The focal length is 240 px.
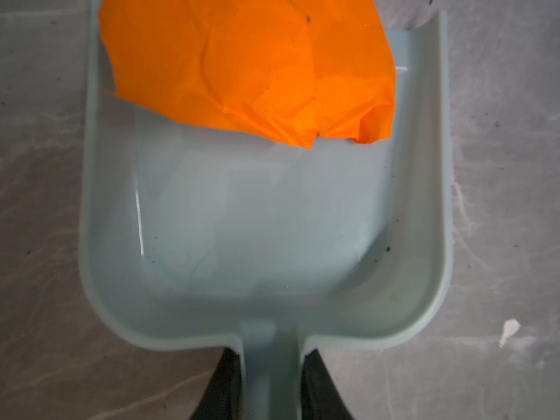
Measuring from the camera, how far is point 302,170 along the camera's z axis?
0.098 m

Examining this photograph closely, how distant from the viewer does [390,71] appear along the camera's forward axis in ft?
0.289

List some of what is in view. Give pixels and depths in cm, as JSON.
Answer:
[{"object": "pale blue dustpan", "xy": [271, 224], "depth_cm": 9.8}]

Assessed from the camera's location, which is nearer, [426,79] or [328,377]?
[328,377]

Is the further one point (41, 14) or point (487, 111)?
point (487, 111)

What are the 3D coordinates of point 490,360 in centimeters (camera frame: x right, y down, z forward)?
(9.8, 6.5, 11.5)

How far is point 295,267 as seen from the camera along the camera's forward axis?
9.9cm

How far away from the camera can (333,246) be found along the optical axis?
0.329 feet

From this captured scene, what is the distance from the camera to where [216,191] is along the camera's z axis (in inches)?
3.75

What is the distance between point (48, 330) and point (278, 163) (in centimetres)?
11.3

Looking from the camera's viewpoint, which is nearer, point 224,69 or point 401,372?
point 224,69

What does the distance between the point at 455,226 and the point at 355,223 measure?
0.156ft

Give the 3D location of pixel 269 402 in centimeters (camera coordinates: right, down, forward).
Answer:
(-0.4, 5.8, 7.7)

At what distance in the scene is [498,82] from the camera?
0.107 metres

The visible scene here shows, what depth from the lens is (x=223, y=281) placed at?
9.7 centimetres

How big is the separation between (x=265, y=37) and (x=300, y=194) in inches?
2.07

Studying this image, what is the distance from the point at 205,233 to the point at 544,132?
157 mm

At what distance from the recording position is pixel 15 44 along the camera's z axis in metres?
0.086
